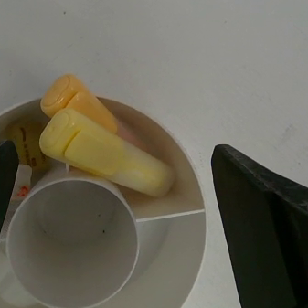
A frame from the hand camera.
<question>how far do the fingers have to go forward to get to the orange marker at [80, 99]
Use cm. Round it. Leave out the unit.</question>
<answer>3</answer>
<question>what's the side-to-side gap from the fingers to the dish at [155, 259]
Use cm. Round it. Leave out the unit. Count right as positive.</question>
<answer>3</answer>
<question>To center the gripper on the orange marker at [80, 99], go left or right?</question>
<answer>left</answer>
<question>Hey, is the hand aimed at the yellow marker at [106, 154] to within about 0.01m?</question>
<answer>nope</answer>
